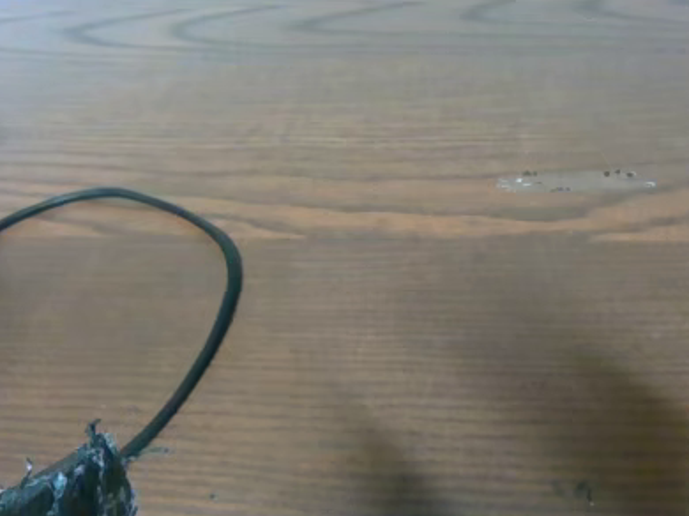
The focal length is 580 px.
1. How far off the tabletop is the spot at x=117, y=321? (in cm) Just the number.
0.0
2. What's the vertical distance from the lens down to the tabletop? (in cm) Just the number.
19.7
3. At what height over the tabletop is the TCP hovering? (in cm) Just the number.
10.4
